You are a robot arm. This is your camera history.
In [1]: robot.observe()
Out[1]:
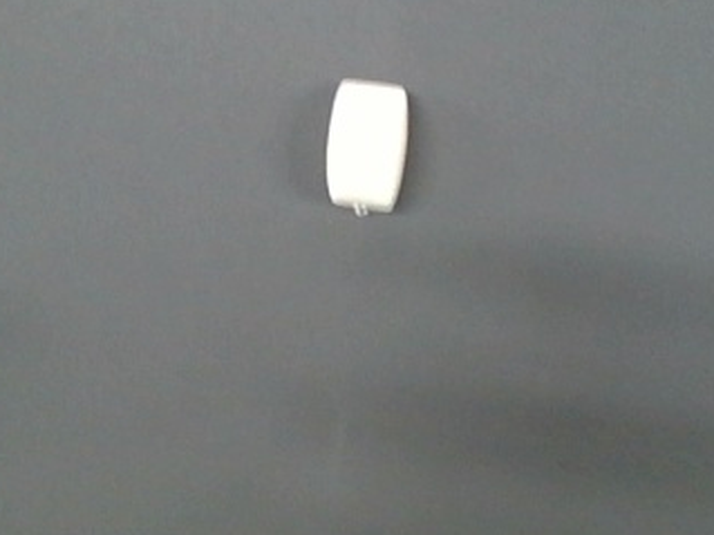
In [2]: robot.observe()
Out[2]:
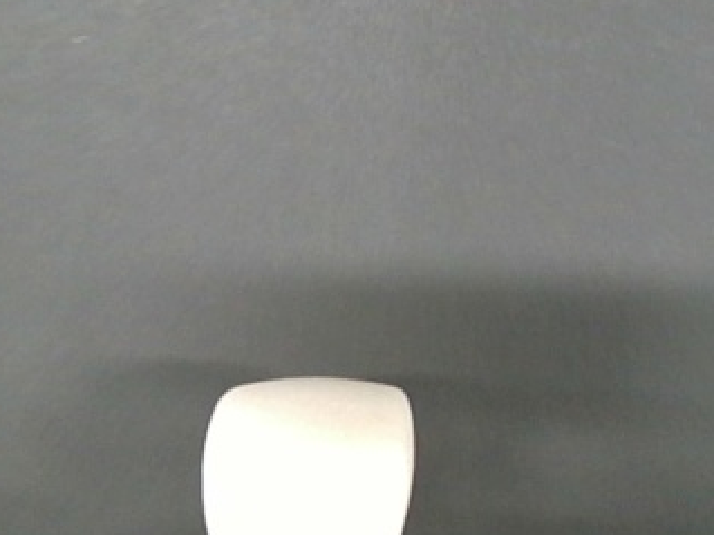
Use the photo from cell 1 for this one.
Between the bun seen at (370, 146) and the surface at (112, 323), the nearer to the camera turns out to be the bun seen at (370, 146).
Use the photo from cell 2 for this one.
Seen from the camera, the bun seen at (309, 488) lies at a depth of 13.0cm.
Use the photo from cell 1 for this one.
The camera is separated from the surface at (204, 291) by 48.8cm.
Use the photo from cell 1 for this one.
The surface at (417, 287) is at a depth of 48.0cm.
